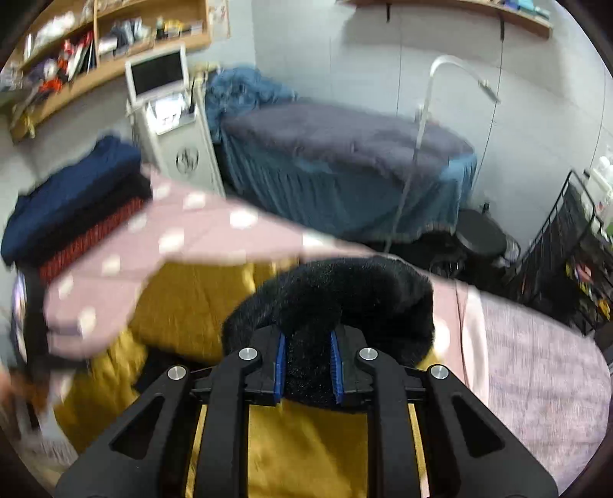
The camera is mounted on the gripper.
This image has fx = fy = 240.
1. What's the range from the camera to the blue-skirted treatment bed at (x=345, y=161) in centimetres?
85.1 cm.
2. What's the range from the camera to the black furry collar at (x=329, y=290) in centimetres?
9.9 cm.
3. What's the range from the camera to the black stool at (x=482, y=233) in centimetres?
78.1 cm.
